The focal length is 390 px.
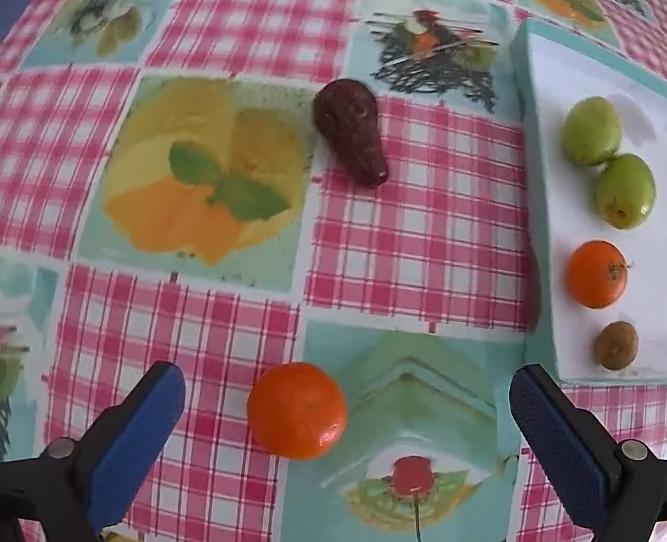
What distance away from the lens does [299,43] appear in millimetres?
207

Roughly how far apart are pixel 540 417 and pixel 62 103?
28.0cm

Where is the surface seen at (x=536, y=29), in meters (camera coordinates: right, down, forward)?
(0.137, -0.161, 0.202)

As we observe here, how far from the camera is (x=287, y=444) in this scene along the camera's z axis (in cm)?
13.1

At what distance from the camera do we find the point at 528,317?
0.180 m

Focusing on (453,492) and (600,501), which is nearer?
(600,501)

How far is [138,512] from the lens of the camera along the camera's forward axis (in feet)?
0.460

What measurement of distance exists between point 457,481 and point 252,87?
0.227m

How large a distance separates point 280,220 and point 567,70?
0.232 m

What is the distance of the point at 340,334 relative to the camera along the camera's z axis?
0.171 m

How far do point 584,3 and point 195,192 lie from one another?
1.237 feet

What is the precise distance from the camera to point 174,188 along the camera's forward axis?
0.180m

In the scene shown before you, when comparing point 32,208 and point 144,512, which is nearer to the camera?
point 144,512

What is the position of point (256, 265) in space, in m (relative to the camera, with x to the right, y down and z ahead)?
(-0.035, -0.002, 0.175)

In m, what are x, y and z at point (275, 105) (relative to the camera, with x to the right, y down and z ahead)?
(-0.031, -0.088, 0.195)

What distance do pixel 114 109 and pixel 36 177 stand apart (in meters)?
0.061

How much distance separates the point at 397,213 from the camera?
18.7 centimetres

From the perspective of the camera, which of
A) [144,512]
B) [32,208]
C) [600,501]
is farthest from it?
[32,208]

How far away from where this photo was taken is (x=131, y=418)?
2.99 inches

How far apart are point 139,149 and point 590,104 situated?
0.837 ft

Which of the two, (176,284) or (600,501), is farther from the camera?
(176,284)

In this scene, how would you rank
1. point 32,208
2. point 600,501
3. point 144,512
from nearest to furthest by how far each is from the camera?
point 600,501
point 144,512
point 32,208

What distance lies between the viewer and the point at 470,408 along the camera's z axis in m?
0.168
